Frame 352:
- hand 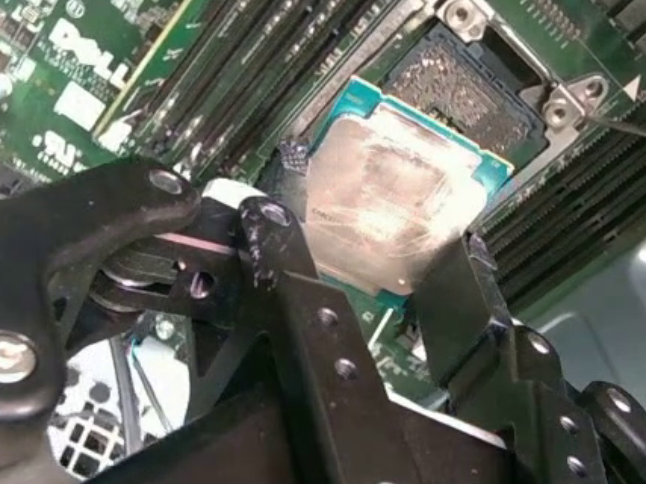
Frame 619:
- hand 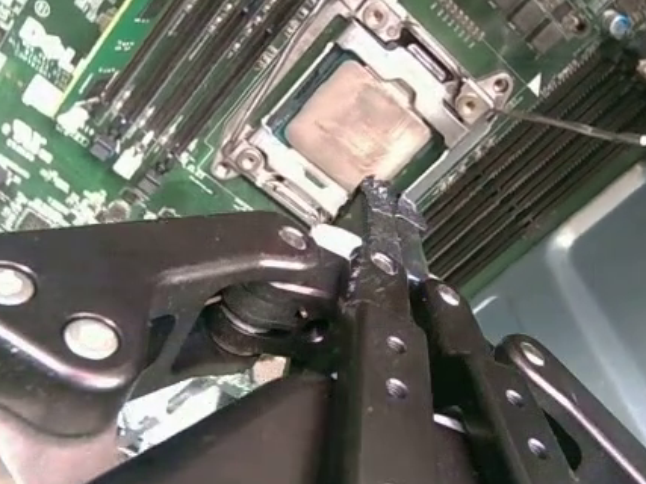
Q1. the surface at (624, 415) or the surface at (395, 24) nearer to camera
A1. the surface at (624, 415)

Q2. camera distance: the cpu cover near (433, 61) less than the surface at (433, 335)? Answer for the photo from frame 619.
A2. no

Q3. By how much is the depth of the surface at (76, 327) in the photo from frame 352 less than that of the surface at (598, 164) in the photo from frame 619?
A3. 13.8 centimeters

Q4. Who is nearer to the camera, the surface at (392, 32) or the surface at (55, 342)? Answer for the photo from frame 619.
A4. the surface at (55, 342)

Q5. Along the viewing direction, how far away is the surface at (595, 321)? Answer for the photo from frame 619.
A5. 20.6 centimeters

